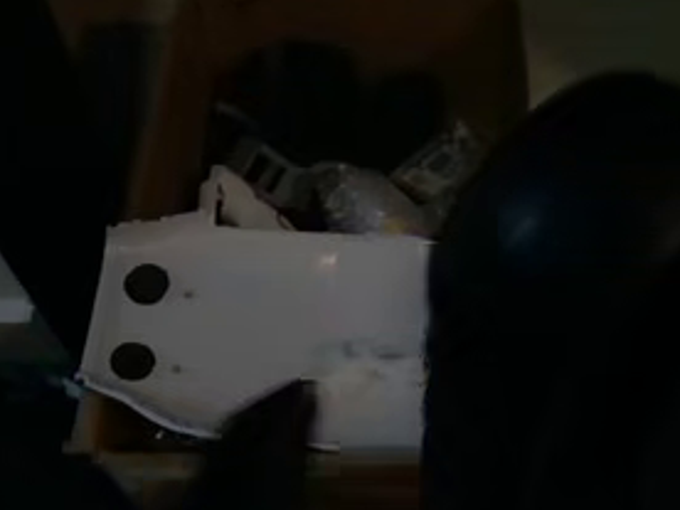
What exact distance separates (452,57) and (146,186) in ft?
1.051

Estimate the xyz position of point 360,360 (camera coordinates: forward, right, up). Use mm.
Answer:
(711, 15, -74)

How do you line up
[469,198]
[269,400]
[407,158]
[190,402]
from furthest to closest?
[407,158] → [190,402] → [269,400] → [469,198]

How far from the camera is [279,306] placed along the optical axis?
72.2 centimetres

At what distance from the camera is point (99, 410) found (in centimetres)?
66.5

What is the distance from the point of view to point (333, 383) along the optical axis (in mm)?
699

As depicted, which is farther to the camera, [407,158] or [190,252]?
[407,158]

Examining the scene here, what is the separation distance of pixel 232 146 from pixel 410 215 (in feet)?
0.630

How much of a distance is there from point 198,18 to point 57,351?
0.309 metres

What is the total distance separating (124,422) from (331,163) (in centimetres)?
28.5

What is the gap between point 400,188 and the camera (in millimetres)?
878

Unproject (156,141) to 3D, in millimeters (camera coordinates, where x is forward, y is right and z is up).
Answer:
(794, -143, 89)

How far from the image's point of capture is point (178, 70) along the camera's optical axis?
2.782 ft

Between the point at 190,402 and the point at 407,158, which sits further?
the point at 407,158

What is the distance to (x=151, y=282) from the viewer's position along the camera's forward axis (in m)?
0.712

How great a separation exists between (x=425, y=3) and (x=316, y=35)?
10.5 cm

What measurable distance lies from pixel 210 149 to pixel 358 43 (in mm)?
165

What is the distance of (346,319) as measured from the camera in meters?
0.727

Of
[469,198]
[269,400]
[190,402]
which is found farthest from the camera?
[190,402]

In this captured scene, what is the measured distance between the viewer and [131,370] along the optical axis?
0.674 metres

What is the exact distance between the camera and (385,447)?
0.675 meters

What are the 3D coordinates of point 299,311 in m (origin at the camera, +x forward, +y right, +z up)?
(0.723, -0.029, -0.040)

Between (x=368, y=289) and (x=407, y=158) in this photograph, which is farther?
(x=407, y=158)
